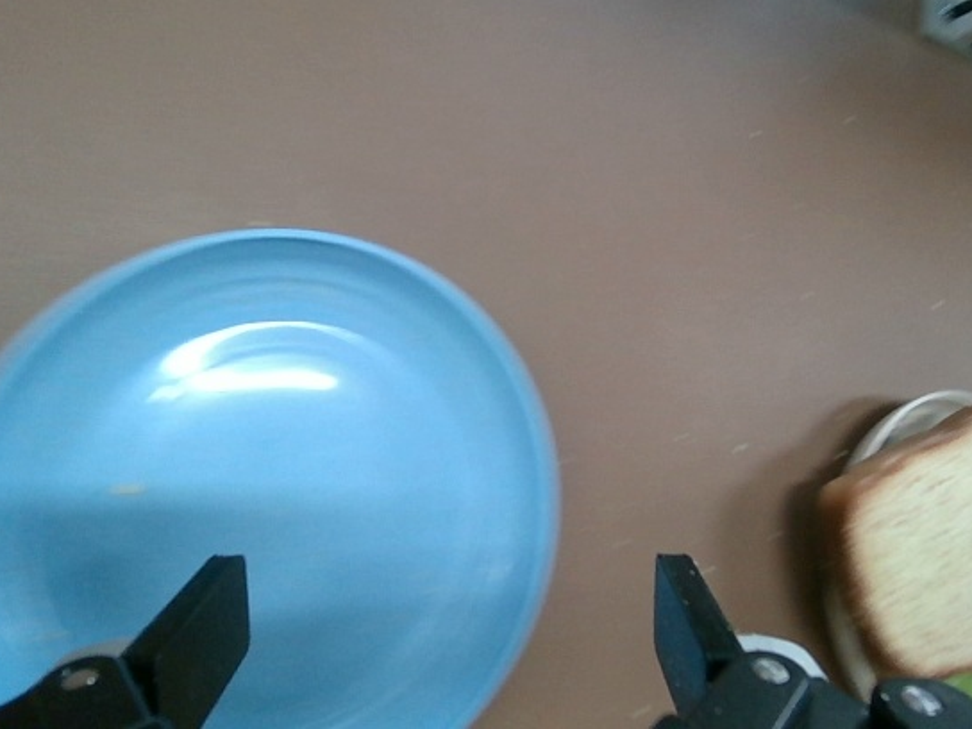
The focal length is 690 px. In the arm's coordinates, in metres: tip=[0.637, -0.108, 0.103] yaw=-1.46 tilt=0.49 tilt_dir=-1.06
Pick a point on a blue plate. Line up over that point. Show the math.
Blue plate: pixel (290, 399)
Going straight down, the gripper lands at: (347, 501)
Offset right in the picture: about -0.021 m
Offset up in the picture: about 0.039 m
Picture right, in the arm's axes = (cos(yaw), sin(yaw)) = (cos(-1.46), sin(-1.46)) = (0.111, -0.994)
Picture up, in the arm's axes = (-sin(yaw), cos(yaw)) = (0.994, 0.111)
Move = offset right * picture right + offset up * picture up = -0.021 * (0.111, -0.994) + 0.039 * (0.994, 0.111) = (0.036, 0.025) m
Target = tip + move = (0.637, -0.108) + (0.036, 0.025) = (0.673, -0.083) m
Length of the move = sqrt(0.036^2 + 0.025^2) = 0.044 m
Lined up already (within 0.02 m)? 0.044 >= 0.02, so no
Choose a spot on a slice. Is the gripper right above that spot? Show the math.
Slice: pixel (942, 531)
Going straight down, the gripper lands at: (347, 501)
Offset right in the picture: about 0.301 m
Offset up in the picture: about -0.041 m
Picture right, in the arm's axes = (cos(yaw), sin(yaw)) = (cos(-1.46), sin(-1.46)) = (0.111, -0.994)
Picture up, in the arm's axes = (-sin(yaw), cos(yaw)) = (0.994, 0.111)
Move = offset right * picture right + offset up * picture up = 0.301 * (0.111, -0.994) + (-0.041) * (0.994, 0.111) = (-0.007, -0.304) m
Target = tip + move = (0.637, -0.108) + (-0.007, -0.304) = (0.630, -0.412) m
Length of the move = sqrt((-0.007)^2 + (-0.304)^2) = 0.304 m
Lined up (within 0.02 m)? 0.304 >= 0.02, so no
